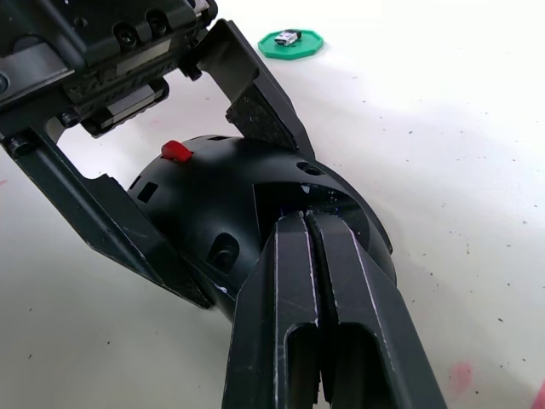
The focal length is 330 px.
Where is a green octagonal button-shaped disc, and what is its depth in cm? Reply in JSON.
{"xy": [307, 46], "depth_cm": 26.3}
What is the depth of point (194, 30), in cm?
11.9
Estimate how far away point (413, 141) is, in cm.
17.7
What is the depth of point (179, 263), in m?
0.103
